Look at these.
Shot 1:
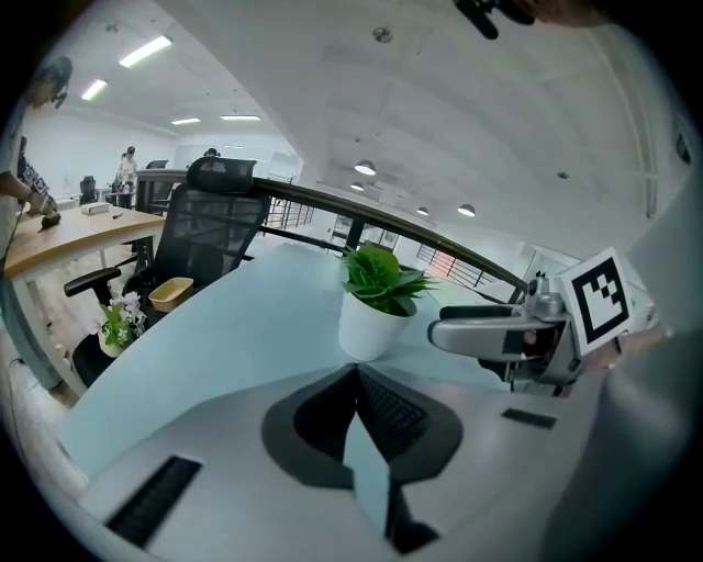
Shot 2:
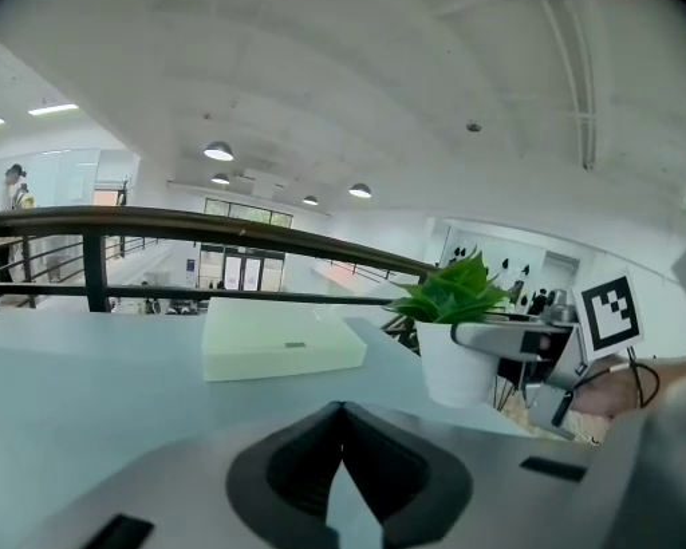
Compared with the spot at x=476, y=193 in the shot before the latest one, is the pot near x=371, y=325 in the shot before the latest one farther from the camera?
no
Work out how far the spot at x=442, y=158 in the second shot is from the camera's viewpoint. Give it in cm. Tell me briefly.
Estimated at 379 cm.
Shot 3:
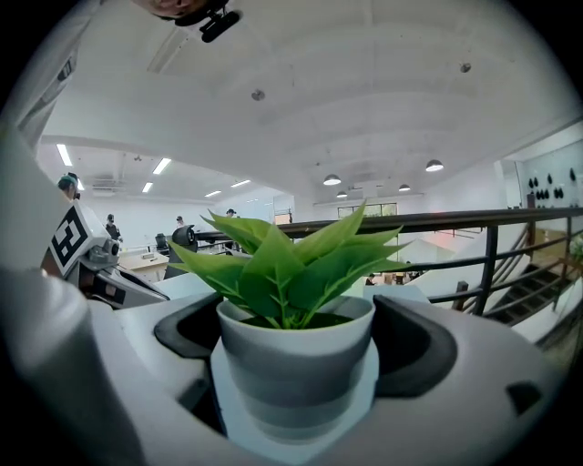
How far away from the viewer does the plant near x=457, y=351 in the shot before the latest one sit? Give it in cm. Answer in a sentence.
The camera is 17 cm from the plant near x=457, y=351 in the shot before the latest one.
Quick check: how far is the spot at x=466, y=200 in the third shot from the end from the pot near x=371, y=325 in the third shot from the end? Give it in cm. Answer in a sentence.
It's about 663 cm.
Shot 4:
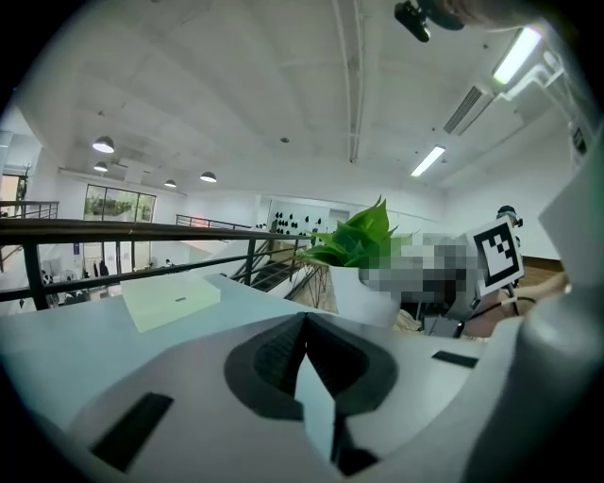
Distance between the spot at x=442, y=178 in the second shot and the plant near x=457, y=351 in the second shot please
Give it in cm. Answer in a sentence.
They're about 463 cm apart.
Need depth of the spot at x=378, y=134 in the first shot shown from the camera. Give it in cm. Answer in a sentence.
That's 339 cm.
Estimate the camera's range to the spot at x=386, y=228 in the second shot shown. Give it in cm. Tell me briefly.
Roughly 521 cm.
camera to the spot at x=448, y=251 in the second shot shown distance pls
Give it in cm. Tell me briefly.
Looks like 507 cm.
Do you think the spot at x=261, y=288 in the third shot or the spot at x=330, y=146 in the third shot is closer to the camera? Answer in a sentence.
The spot at x=261, y=288 in the third shot sits closer.
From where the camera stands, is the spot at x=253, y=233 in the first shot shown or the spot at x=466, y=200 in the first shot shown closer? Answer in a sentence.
That's the spot at x=253, y=233 in the first shot shown.
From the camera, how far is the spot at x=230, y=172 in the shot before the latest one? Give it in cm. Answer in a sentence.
It's roughly 250 cm from the lens.
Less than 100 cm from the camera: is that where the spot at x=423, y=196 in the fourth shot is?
no
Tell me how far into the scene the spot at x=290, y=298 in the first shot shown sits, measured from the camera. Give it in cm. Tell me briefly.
Roughly 34 cm.
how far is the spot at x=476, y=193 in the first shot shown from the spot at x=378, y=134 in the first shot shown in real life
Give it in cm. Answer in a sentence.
That's roughly 348 cm.
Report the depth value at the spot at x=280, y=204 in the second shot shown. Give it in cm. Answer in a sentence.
The spot at x=280, y=204 in the second shot shown sits about 639 cm away.
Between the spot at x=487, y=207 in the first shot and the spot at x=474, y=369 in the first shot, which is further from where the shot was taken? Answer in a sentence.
The farther one is the spot at x=487, y=207 in the first shot.
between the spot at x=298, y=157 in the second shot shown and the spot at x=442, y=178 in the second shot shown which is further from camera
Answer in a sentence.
The spot at x=298, y=157 in the second shot shown is more distant.
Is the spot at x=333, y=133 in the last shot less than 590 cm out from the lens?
yes
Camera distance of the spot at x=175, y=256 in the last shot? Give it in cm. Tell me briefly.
Around 468 cm.
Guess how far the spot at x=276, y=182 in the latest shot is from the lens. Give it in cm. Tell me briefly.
Looks like 411 cm.
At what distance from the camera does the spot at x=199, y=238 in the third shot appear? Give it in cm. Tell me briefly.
Around 101 cm.
